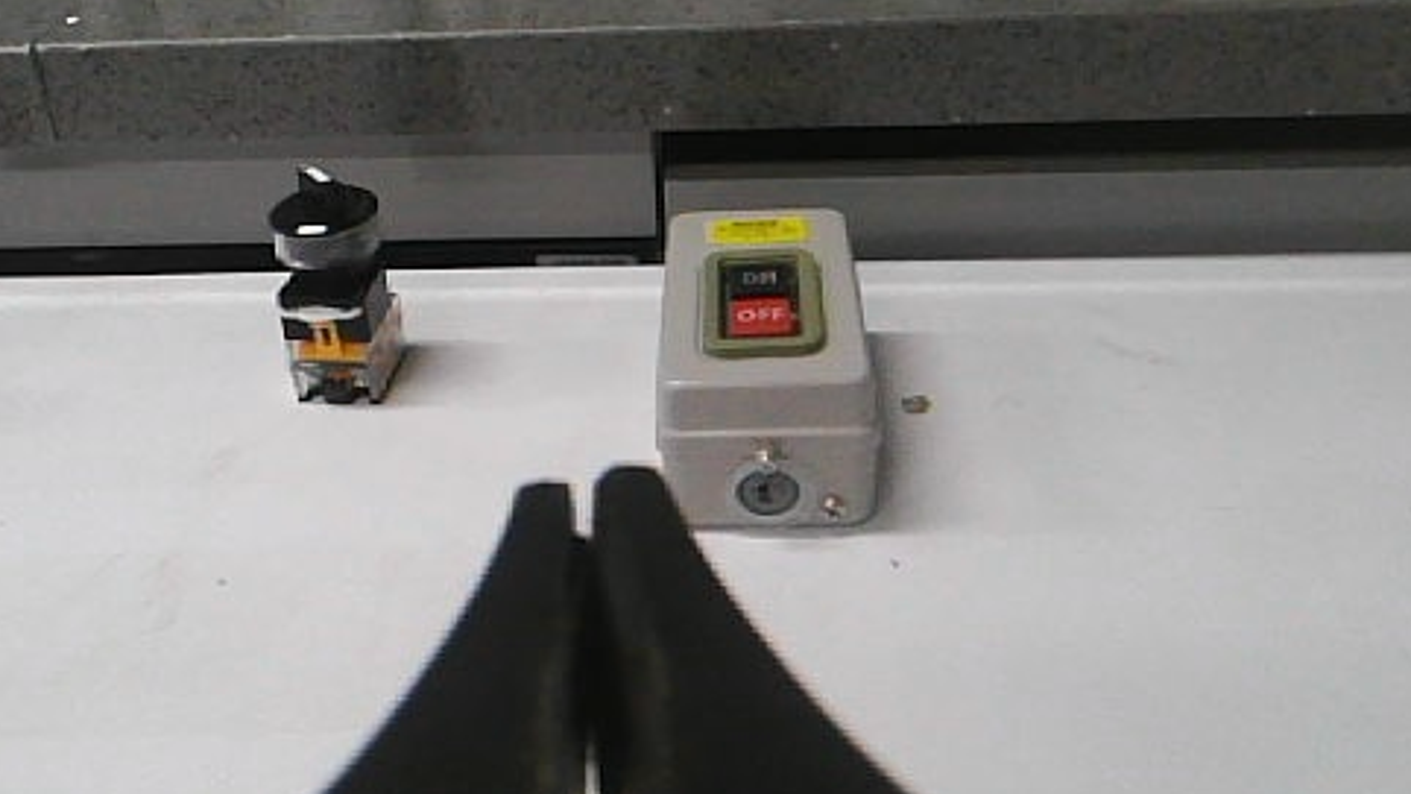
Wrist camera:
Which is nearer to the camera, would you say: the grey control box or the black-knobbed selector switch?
grey control box
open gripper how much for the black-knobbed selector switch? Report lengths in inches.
1.3
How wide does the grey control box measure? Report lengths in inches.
2.3
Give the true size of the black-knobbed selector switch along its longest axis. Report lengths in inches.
3.0
